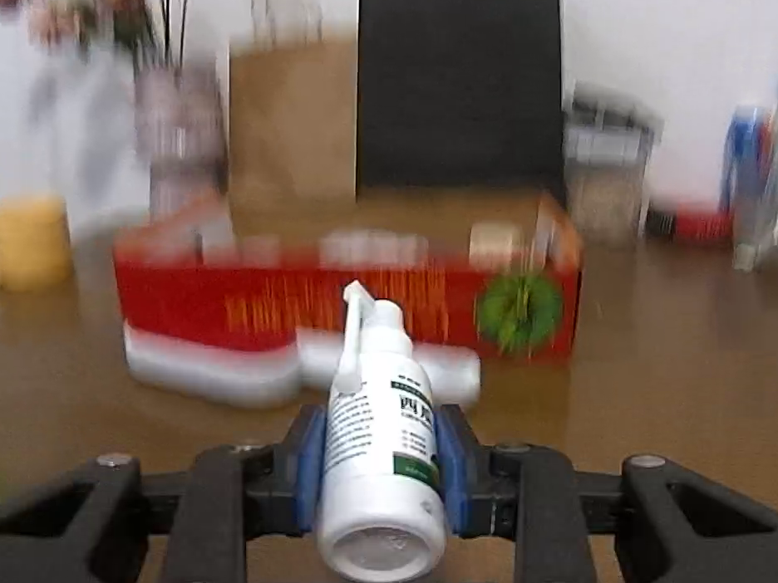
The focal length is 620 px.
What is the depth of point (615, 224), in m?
0.73
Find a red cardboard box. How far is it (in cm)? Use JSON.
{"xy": [214, 275], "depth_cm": 41.2}
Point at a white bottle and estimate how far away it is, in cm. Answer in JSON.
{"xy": [381, 507], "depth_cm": 10.4}
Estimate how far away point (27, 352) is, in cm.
42.8
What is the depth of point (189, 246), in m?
0.55
